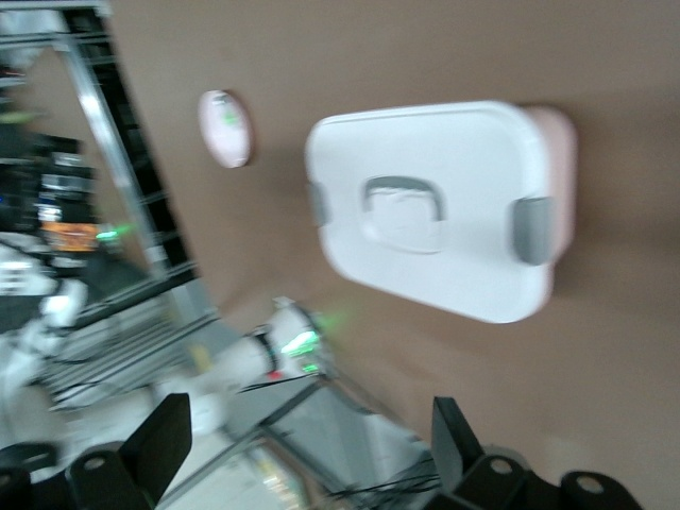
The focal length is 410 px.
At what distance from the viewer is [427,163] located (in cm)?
43.4

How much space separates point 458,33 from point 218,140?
0.666m

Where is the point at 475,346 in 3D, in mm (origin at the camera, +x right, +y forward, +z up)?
(229, 706, -155)

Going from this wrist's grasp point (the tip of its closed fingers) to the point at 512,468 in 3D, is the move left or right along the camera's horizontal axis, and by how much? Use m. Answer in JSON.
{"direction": "right", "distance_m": 0.054}

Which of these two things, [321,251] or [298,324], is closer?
[321,251]

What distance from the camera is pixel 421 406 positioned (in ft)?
2.927

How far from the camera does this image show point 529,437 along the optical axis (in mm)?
699

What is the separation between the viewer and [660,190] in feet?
1.394

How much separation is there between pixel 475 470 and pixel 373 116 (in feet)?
1.366

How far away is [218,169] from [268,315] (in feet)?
1.509

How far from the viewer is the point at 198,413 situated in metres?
0.802

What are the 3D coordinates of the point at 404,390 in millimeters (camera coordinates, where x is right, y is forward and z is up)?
(137, 911, -297)

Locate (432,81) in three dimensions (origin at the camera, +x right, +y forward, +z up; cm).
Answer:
(12.4, 56.0, 24.0)

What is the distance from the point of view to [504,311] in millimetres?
439

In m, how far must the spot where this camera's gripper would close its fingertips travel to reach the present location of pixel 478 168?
0.305

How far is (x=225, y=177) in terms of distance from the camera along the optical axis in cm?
111.7

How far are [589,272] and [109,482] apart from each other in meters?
0.554

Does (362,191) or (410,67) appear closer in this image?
(362,191)

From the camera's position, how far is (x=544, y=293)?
0.414 meters

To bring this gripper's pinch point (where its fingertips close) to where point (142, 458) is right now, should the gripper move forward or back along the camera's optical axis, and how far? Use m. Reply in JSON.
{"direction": "back", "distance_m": 0.050}

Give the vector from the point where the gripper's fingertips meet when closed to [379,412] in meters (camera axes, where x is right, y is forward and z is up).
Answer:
(0.104, 0.864, -0.332)

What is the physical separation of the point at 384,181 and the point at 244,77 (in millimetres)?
540

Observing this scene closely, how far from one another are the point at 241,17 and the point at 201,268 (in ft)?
3.239

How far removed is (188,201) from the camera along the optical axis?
1.393 metres

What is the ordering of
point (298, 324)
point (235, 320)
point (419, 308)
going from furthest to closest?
point (235, 320), point (298, 324), point (419, 308)

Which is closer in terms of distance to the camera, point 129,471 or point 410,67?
point 129,471

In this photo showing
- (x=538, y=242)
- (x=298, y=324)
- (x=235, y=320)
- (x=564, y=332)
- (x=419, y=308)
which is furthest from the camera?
(x=235, y=320)
